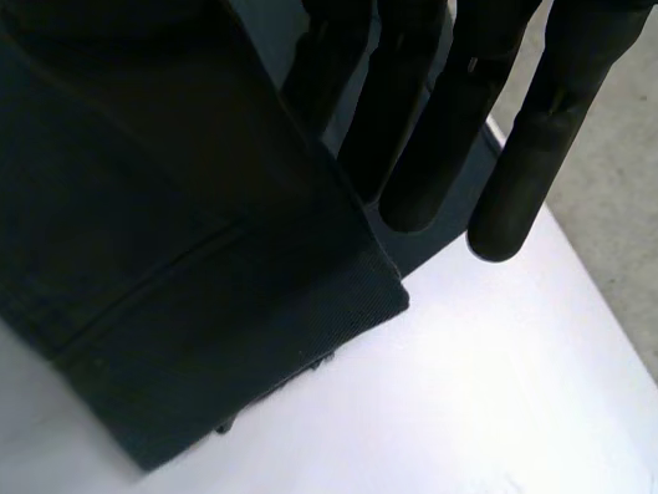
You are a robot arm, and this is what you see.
Taking depth into account, what's the distance between the point at (631, 276) and the point at (611, 371)? Round it. -> 14 centimeters
depth of the point at (611, 371)
Round it. -> 46 centimeters
Tell me the distance between the point at (657, 391) and the point at (370, 452). Round it. -> 49 centimeters
Where along the depth axis is the point at (370, 452), counting from the camera? Round it. -> 21 centimeters
Tell me how far into the scene the point at (657, 391) sits, measured from the camera. Round it. -> 54 centimeters
How far off is the point at (631, 276) from whoever took this picture? Round it. -> 54 centimeters
the depth at the point at (336, 377)? Round it. -> 22 centimeters
Work out which of the point at (561, 254) and the point at (295, 442) is closer to the camera. -> the point at (295, 442)
